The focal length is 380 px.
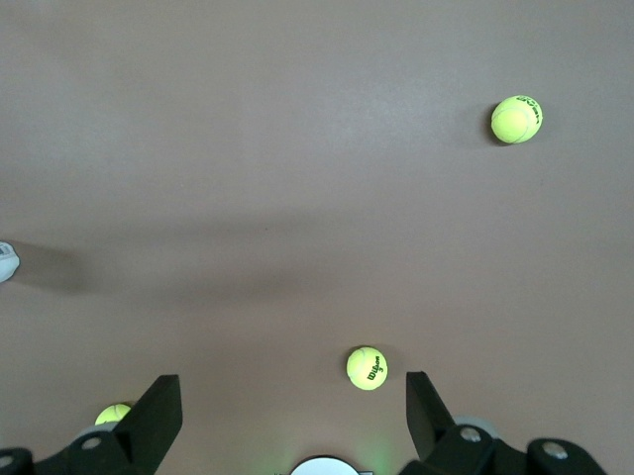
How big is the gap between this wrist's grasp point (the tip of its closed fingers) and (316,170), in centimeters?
47.6

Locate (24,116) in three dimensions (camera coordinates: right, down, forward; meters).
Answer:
(-0.467, -0.195, 0.601)

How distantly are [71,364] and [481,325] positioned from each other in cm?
74.0

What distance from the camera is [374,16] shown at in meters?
0.557

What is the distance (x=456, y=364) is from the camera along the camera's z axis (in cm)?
67.6

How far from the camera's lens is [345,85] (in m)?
0.580

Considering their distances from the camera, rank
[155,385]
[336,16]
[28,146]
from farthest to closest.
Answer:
[28,146], [336,16], [155,385]

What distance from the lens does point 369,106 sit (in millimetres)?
585

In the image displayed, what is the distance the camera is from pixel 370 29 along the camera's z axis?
0.561 metres

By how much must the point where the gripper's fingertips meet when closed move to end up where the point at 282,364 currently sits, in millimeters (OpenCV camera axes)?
(-55, 165, 521)

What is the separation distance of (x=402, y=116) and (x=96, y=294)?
596mm

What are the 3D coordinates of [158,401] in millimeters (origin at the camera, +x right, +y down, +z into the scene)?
(-56, 56, 131)

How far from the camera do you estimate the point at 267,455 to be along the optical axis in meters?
0.728

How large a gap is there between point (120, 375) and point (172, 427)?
664 mm

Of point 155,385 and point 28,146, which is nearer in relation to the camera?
point 155,385

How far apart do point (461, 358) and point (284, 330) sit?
1.033 ft

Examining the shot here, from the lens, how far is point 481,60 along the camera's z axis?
567 millimetres

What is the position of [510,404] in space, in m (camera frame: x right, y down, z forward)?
(0.347, 0.300, 0.690)

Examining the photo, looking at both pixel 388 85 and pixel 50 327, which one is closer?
pixel 388 85

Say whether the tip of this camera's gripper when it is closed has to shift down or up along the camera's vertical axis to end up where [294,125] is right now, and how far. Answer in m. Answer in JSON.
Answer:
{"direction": "up", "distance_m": 0.237}

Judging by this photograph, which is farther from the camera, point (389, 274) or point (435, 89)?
point (389, 274)

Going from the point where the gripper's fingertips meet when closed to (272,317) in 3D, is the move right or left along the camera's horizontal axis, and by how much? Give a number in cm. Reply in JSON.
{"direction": "left", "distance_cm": 7.0}

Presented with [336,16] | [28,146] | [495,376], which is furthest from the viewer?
[495,376]

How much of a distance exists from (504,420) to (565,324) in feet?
0.684

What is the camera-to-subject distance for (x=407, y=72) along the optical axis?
57.3cm

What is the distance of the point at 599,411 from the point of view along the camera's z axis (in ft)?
2.255

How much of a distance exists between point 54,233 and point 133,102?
0.261 metres
